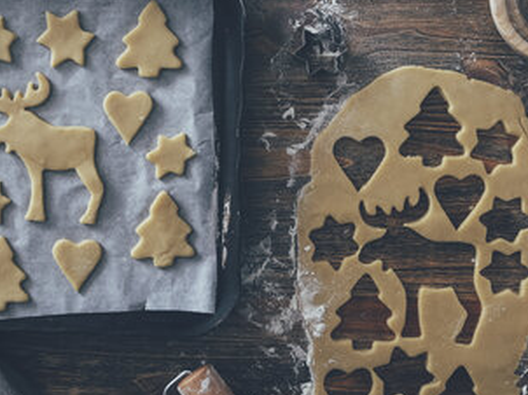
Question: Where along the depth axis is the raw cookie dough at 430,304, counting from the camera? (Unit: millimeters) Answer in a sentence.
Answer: It's about 662 millimetres away.

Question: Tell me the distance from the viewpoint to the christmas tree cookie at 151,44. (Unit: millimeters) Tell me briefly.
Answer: Depth: 639 millimetres.

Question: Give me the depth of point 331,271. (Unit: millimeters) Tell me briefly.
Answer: Maybe 658 millimetres.

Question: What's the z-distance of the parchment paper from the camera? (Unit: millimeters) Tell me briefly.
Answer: Depth: 648 millimetres.

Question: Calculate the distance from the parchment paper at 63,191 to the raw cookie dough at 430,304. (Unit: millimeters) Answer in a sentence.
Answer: That's roughly 306 millimetres.

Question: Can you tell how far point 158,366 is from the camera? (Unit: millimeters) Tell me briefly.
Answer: Around 662 millimetres.

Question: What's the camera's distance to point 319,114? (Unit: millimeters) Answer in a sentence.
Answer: I'd estimate 660 millimetres.

